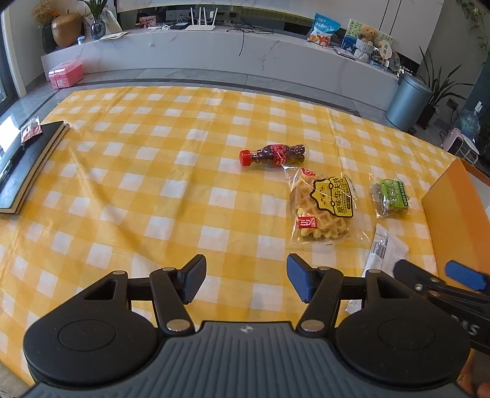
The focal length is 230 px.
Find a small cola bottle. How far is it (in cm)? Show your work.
Pixel: (273, 155)
Edge pixels: (272, 144), (272, 166)
Apparent span = 166 − 144 = 22 px
Real span ≈ 2.9 cm
Depth = focal length × real span / apparent span = 230 × 2.9 / 22 = 30.3 cm
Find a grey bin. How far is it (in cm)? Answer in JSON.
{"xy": [406, 102], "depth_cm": 119.8}
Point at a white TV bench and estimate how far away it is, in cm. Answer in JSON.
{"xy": [214, 52], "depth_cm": 129.5}
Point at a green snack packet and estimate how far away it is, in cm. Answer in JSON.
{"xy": [390, 197], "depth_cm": 28.0}
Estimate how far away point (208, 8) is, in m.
1.188
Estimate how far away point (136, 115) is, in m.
0.361
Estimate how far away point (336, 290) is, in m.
0.078
